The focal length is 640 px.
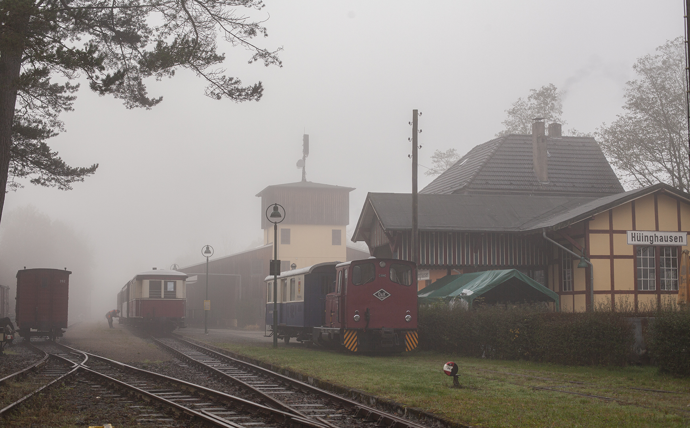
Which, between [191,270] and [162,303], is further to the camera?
[191,270]

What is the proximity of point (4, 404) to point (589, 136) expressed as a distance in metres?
35.6

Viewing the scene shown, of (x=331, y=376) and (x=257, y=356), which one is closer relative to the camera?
(x=331, y=376)

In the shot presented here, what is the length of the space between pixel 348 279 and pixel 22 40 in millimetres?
9832

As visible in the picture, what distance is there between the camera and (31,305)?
2578cm

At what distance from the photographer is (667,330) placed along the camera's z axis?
11789mm

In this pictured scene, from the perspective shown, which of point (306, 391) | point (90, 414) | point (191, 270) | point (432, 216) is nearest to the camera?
point (90, 414)

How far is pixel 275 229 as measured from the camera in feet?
67.2

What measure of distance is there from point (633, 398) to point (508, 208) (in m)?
17.6

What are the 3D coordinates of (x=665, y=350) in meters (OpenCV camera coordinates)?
(5.96, 2.54, 11.83)

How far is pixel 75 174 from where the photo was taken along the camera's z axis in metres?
18.6

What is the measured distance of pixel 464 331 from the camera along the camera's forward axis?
17.0 meters

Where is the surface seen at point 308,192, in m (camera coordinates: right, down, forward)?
(-3.01, -1.75, 52.59)

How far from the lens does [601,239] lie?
21828mm

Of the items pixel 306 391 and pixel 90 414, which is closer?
pixel 90 414

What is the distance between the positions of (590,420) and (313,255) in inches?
1738

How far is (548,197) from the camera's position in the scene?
2791cm

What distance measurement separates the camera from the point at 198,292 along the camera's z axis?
48.2m

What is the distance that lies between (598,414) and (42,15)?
1191cm

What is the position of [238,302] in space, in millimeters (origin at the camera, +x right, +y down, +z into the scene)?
(-7419, 6159, 44469)

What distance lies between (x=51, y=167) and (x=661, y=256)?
20.2 meters

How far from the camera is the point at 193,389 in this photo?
1099 cm

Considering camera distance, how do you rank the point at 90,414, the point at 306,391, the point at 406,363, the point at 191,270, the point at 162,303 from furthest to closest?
the point at 191,270
the point at 162,303
the point at 406,363
the point at 306,391
the point at 90,414
